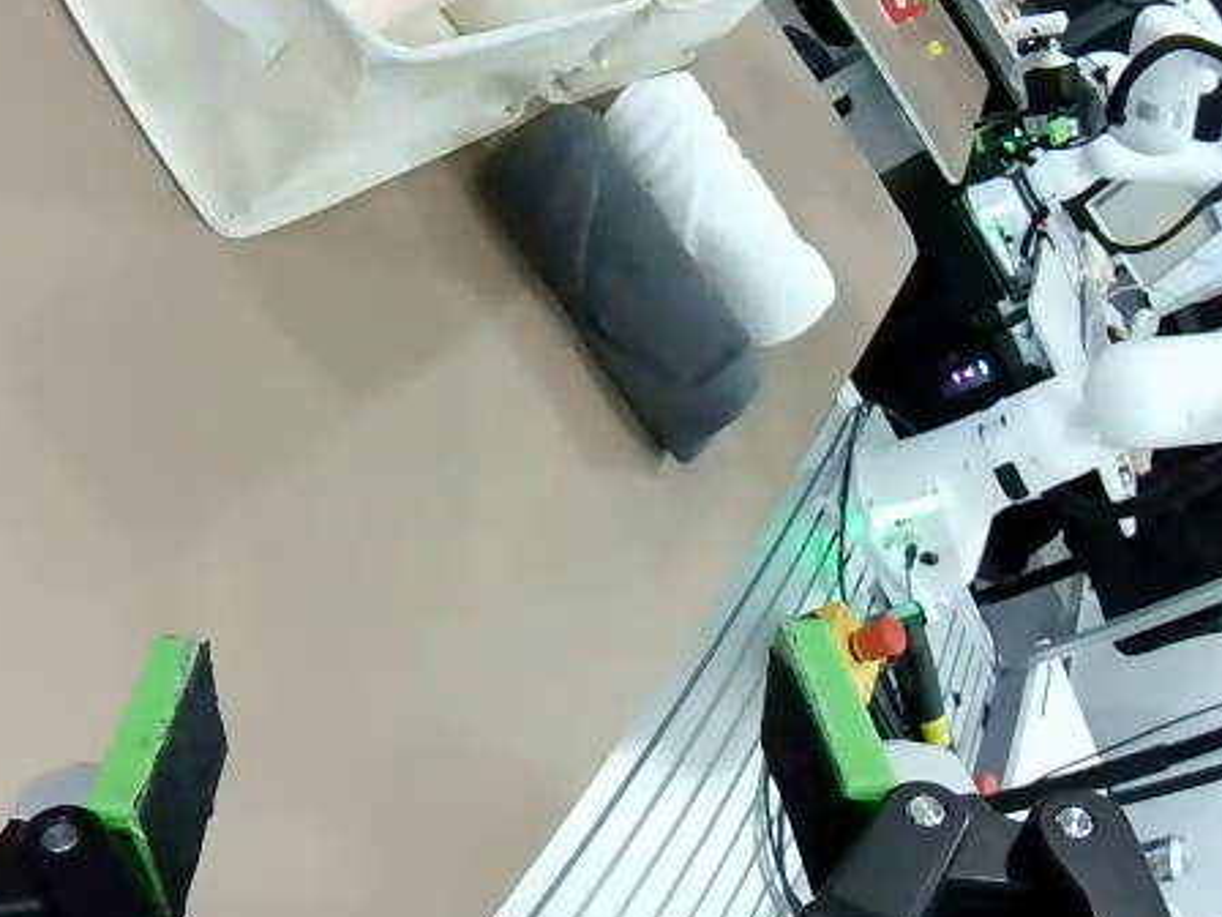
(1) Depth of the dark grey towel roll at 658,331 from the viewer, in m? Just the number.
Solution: 0.556
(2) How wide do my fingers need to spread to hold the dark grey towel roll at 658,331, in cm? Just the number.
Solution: 7.8
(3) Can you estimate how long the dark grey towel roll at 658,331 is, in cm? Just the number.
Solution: 20.5
